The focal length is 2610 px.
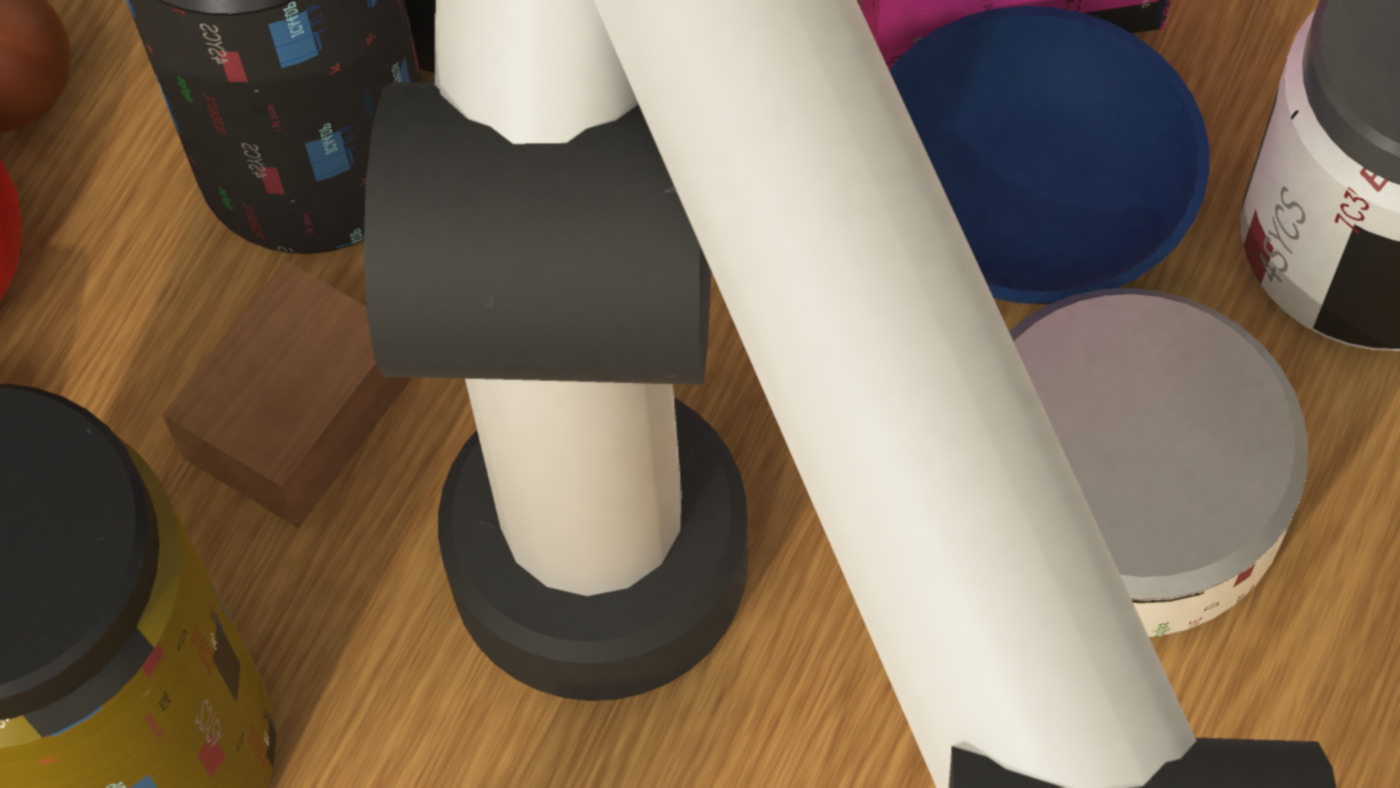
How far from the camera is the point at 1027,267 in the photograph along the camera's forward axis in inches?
27.48

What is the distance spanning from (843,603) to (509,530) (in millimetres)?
97

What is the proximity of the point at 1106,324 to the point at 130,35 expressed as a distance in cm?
29.1

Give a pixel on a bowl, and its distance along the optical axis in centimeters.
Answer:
(1056,147), 71.4 centimeters

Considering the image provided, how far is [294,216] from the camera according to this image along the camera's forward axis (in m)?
0.687

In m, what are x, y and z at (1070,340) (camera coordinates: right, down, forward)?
(0.093, -0.013, 0.653)

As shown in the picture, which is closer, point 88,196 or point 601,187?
point 601,187

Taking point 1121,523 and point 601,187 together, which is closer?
point 601,187

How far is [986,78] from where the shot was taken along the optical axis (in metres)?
0.717

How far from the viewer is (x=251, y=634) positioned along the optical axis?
66.2 cm

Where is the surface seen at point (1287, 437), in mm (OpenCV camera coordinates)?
(144, 11, 640)

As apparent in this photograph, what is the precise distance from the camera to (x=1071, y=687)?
17.01 inches

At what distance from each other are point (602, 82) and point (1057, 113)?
256mm

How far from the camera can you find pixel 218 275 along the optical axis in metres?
0.708

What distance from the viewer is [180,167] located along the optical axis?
0.724 m

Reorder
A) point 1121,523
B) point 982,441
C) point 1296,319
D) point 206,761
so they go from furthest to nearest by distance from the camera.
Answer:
1. point 1296,319
2. point 1121,523
3. point 206,761
4. point 982,441

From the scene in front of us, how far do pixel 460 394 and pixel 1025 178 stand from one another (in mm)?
164

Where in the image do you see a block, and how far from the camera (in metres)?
[285, 396], 0.661 metres

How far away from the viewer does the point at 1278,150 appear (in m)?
0.650
